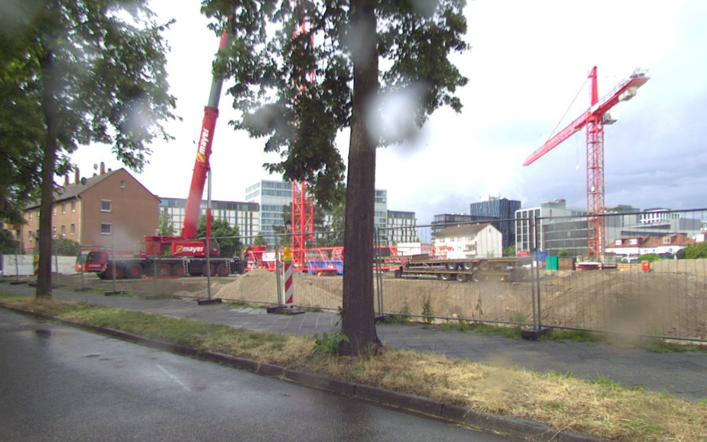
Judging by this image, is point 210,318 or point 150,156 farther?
point 150,156

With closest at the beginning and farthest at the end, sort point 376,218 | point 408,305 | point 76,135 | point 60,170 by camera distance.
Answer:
point 376,218 → point 408,305 → point 76,135 → point 60,170

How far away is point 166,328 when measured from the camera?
32.7ft

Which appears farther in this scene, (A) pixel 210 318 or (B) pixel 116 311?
(B) pixel 116 311

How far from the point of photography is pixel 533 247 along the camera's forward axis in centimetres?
824

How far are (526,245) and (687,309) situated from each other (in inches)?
995

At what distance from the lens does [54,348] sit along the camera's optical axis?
8.70 meters

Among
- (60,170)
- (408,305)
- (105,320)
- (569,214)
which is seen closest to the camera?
(569,214)

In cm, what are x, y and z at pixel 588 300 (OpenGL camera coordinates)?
(1374, -454, -2856)

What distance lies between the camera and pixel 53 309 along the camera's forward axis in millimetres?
14085

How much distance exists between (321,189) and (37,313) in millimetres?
9336

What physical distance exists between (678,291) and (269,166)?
33202mm

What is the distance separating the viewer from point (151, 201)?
2595 inches

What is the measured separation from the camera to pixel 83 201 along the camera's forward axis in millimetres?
59867

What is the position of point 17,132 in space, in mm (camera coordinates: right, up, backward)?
(-15065, 3832, -22845)

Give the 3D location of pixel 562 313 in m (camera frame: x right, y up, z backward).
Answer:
(12.41, -5.31, -28.90)

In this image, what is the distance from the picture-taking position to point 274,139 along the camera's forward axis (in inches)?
329

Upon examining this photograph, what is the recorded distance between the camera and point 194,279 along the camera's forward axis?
156 ft

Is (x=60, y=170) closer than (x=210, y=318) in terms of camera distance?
No

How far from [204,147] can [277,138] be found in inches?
1807

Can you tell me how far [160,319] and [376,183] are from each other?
24.2 feet

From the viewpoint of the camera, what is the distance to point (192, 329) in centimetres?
981

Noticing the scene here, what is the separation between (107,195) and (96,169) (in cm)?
876
